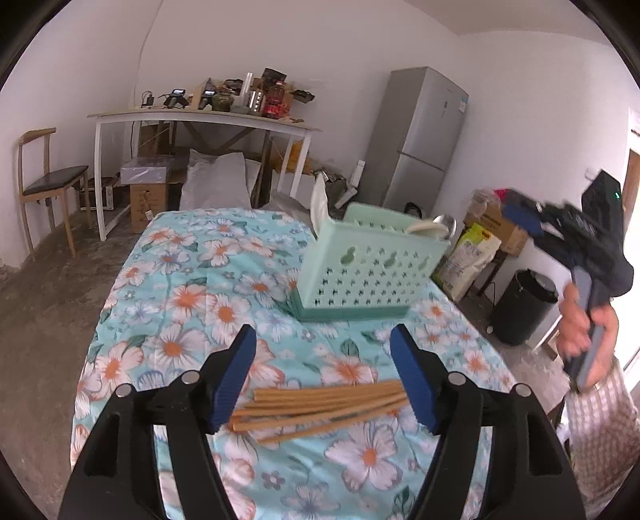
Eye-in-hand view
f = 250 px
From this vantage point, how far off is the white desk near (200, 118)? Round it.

about 0.84 m

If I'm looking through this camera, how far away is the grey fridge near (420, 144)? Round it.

about 1.77 m

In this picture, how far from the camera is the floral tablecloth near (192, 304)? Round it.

about 0.24 m

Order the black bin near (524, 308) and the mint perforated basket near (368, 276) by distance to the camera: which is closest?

the mint perforated basket

